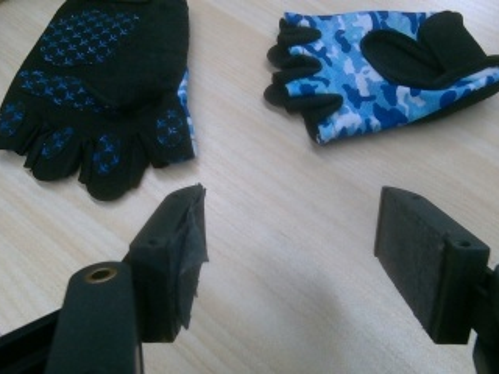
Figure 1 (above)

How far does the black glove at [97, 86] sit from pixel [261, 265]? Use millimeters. Around 118 millimetres.
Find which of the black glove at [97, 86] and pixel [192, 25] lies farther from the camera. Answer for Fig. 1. Pixel [192, 25].
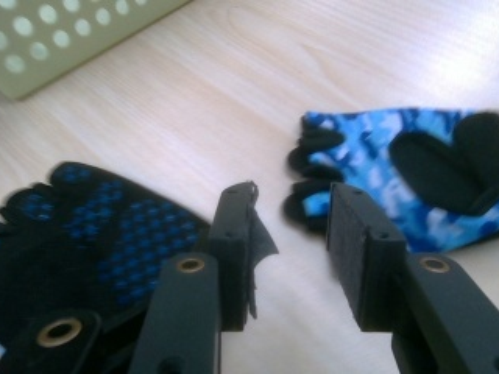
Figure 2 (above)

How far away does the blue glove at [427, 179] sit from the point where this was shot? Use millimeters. Around 157 millimetres.
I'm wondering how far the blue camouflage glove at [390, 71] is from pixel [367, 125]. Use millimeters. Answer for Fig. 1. Around 36 millimetres.
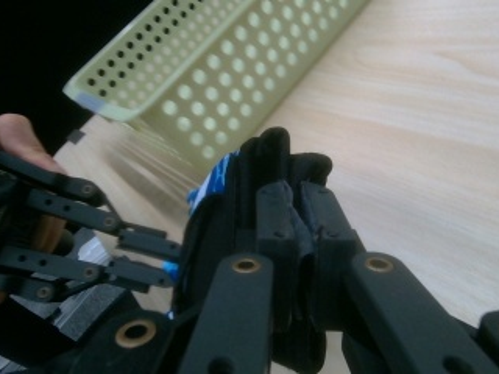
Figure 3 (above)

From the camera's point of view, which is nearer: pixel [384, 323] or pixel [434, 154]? Pixel [384, 323].
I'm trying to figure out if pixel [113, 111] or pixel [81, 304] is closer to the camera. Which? Pixel [113, 111].
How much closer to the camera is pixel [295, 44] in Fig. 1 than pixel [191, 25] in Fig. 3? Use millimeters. 238 millimetres.
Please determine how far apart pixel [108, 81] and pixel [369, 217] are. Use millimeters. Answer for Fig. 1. Around 141 millimetres.
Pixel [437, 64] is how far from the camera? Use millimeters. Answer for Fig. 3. Around 224 millimetres.
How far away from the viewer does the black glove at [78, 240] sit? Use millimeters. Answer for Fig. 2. Around 153 millimetres.
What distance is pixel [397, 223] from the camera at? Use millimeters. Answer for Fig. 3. Around 173 millimetres.
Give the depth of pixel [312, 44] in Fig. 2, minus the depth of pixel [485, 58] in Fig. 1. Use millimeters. 72 millimetres.
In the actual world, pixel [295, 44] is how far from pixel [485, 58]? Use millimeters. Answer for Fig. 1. Around 95 millimetres.
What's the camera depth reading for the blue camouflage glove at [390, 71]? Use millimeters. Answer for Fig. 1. Around 170 millimetres.
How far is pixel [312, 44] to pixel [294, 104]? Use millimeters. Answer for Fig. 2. Around 62 millimetres.
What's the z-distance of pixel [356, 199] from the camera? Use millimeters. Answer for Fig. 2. Around 90 millimetres.
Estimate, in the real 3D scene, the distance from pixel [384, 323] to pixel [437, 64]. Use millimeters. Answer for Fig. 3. Around 226 millimetres.
